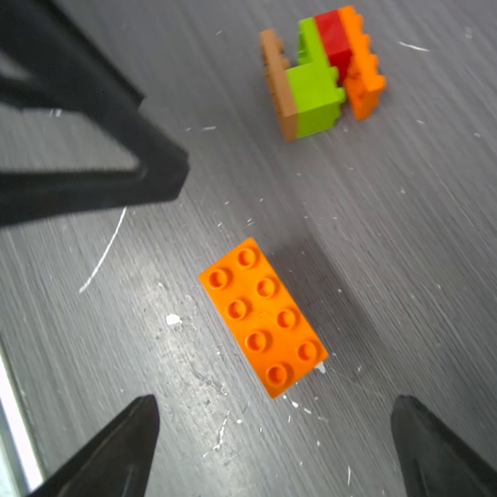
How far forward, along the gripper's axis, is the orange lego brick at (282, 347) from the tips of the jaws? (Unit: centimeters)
Approximately 2.8 centimetres.
